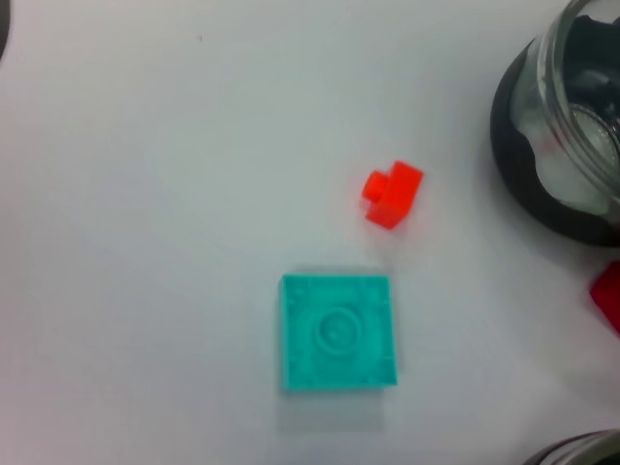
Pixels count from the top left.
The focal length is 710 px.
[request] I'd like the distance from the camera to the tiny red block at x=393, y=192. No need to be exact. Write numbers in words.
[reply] twenty-two centimetres
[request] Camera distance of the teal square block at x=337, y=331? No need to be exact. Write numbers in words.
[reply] twenty-one centimetres
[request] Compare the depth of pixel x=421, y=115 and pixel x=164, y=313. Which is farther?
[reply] pixel x=421, y=115
